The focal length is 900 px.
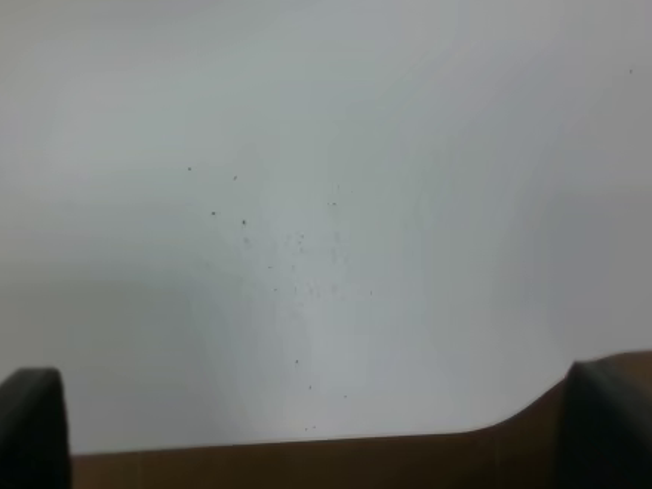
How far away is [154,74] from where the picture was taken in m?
0.334

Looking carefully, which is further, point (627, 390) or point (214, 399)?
point (214, 399)

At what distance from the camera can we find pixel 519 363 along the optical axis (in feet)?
1.071

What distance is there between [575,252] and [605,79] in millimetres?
67

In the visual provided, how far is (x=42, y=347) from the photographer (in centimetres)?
31.7

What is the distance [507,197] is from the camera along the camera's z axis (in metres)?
0.335

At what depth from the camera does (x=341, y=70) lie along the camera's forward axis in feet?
1.110

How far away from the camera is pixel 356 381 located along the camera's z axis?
0.322 m

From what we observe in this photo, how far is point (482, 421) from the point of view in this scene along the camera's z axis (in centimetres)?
32.3

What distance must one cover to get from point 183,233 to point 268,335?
1.91 inches

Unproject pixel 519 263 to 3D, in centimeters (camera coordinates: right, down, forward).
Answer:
(7.0, 0.7, 33.2)

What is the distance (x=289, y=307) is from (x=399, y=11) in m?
0.120

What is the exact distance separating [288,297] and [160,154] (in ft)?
0.232

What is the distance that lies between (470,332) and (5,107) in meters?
0.189

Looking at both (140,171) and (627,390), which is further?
(140,171)

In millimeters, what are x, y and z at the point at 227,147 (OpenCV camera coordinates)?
(-37, -36, 332)

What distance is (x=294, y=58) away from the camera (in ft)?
1.109

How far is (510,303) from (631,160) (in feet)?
0.230

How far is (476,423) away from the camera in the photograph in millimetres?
323

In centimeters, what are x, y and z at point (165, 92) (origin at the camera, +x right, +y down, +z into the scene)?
(-6.0, -5.7, 33.3)
